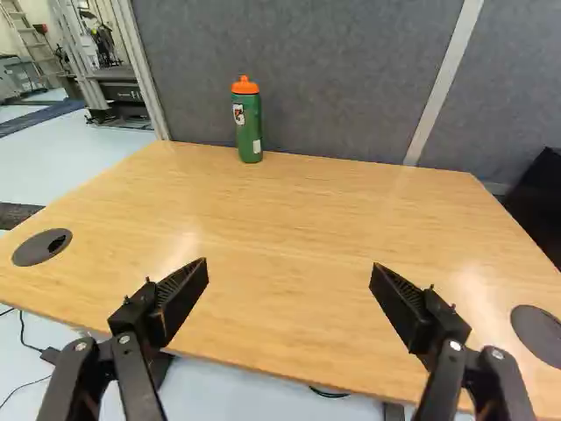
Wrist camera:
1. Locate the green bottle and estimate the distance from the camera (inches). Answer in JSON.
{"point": [247, 123], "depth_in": 21.9}
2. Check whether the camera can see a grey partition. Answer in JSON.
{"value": true}
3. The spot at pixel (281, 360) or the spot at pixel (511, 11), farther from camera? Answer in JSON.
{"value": "spot at pixel (511, 11)"}
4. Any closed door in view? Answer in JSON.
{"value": false}
